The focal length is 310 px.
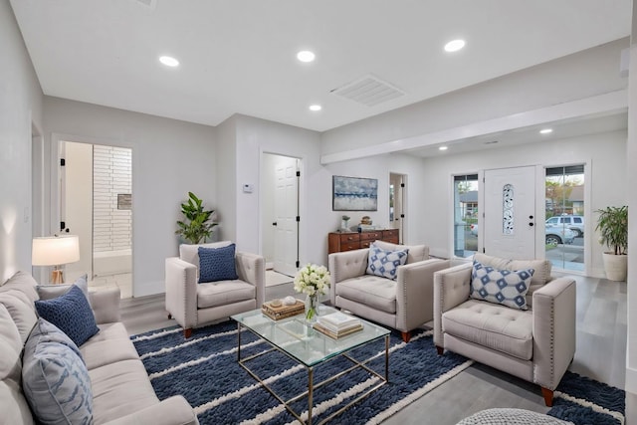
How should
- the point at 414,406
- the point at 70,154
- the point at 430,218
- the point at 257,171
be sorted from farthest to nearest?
the point at 430,218 > the point at 70,154 > the point at 257,171 > the point at 414,406

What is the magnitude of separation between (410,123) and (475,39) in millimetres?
1492

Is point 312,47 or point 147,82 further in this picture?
point 147,82

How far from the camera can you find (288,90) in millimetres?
3451

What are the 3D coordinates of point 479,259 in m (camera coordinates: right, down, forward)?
(1.47, 0.43, 2.82)

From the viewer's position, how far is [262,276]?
3316mm

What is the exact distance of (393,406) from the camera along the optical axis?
1.89m

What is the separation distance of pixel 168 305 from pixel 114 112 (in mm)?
2658

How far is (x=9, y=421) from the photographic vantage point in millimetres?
837

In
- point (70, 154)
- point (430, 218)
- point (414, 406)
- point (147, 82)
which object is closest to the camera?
point (414, 406)

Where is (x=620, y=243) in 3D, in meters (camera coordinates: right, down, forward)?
(4.76, 0.49, 4.85)

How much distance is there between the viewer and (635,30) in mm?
1479

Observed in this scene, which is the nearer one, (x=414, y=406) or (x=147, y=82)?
(x=414, y=406)

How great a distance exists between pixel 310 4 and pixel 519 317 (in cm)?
263

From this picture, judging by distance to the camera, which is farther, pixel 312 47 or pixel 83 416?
pixel 312 47

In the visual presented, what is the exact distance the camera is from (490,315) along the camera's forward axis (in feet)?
7.58

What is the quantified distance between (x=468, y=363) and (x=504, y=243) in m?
4.87

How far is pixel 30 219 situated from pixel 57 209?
0.88 metres

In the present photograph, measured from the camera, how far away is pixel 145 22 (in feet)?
7.26

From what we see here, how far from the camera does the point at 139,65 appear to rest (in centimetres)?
284

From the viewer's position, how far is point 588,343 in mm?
2721

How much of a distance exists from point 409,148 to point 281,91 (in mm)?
1742

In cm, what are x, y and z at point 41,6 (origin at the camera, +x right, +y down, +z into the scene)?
(-184, -137, 204)
